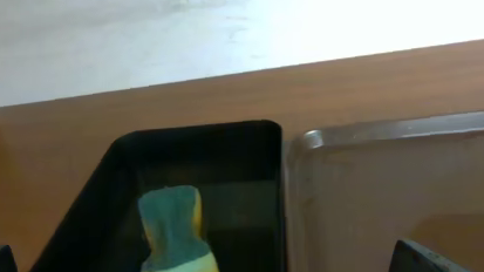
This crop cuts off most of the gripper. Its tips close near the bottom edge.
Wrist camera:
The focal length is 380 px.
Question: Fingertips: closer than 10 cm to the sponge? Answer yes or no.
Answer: No.

